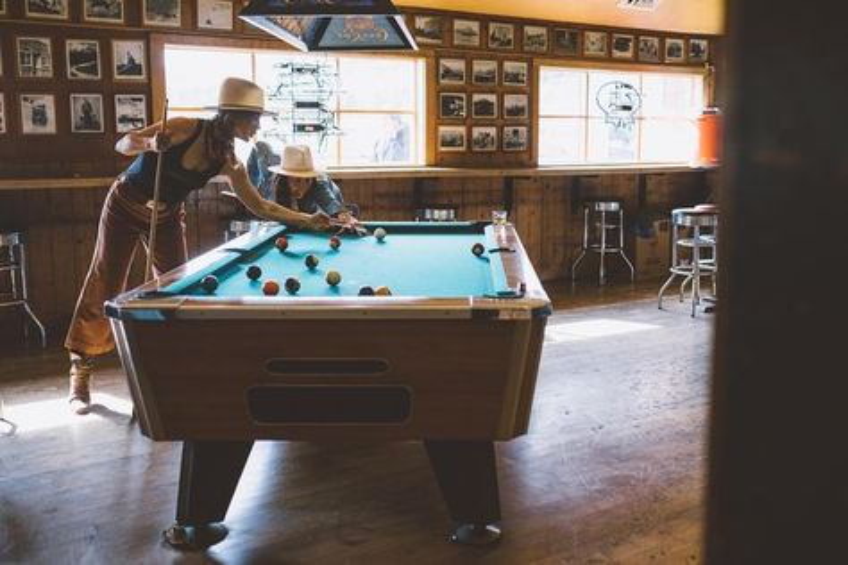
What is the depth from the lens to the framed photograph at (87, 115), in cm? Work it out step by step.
Edge pixels: (87, 93), (87, 133)
Real span parallel to the image plane ≈ 28.2 cm
Apparent span = 133 - 93 = 40 px
Focal length ≈ 850 px
Depth = focal length × real span / apparent span = 850 × 28.2 / 40 = 599.2 cm
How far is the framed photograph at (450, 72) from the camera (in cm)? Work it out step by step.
Edge pixels: (437, 71), (465, 71)
Real span parallel to the image plane ≈ 24.5 cm
Apparent span = 465 - 437 = 28 px
Depth = focal length × real span / apparent span = 850 × 24.5 / 28 = 743.8 cm
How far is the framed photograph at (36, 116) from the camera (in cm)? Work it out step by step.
Edge pixels: (38, 94), (38, 134)
Real span parallel to the image plane ≈ 27.7 cm
Apparent span = 134 - 94 = 40 px
Depth = focal length × real span / apparent span = 850 × 27.7 / 40 = 588.6 cm
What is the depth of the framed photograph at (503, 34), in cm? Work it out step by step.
Edge pixels: (501, 22), (501, 49)
Real span parallel to the image plane ≈ 24.3 cm
Apparent span = 49 - 22 = 27 px
Depth = focal length × real span / apparent span = 850 × 24.3 / 27 = 765.0 cm
